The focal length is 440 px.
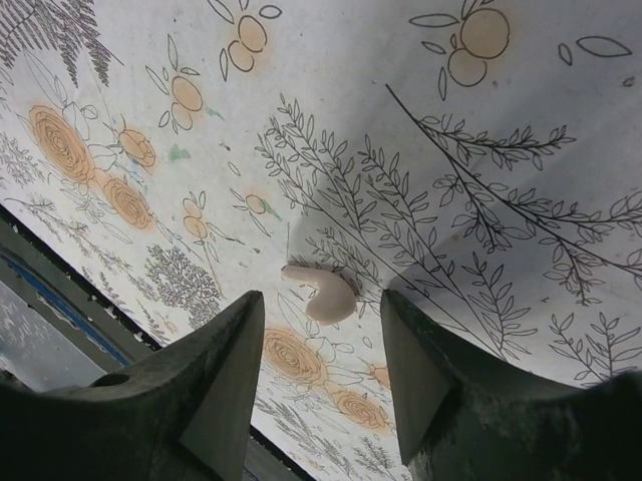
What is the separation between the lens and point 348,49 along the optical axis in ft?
0.349

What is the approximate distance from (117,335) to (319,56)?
0.932 feet

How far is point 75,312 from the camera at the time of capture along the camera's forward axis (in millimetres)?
342

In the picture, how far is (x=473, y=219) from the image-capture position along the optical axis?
116 mm

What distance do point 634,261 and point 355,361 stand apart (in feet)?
0.368

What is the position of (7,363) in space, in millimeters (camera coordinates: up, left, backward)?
(-191, 487, -669)

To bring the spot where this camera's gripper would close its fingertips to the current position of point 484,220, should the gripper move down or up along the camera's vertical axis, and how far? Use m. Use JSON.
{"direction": "up", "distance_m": 0.025}

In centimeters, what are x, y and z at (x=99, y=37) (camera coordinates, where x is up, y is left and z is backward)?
(6.9, 7.5, -14.8)

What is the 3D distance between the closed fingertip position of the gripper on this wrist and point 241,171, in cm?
5.2

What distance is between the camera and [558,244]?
0.354 ft

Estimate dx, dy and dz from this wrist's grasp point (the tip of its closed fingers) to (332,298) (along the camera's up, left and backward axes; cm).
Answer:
(0.0, -0.3, -0.4)

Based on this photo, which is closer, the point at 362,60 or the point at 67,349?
the point at 362,60

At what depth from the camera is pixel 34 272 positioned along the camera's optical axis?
13.23 inches

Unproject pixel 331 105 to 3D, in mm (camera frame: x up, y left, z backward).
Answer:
(37, -3, -118)

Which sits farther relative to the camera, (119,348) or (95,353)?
(95,353)

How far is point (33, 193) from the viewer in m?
0.252

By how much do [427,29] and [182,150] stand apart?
101 mm

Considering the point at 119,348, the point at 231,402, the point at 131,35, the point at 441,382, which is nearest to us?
the point at 441,382

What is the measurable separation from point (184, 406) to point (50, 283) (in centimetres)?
32.4

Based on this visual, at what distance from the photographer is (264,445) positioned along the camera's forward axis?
0.302m

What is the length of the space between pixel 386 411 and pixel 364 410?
1.3 cm

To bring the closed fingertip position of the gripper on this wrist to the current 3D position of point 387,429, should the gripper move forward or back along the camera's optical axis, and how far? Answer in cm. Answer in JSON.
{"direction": "forward", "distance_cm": 5.5}

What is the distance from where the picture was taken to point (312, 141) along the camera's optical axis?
12.9 centimetres

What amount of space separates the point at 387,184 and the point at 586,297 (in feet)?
0.198

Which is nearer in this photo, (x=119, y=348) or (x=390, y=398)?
(x=390, y=398)

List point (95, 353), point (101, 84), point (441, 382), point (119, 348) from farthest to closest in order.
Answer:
point (95, 353), point (119, 348), point (101, 84), point (441, 382)

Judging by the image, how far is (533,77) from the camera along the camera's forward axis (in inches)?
3.53
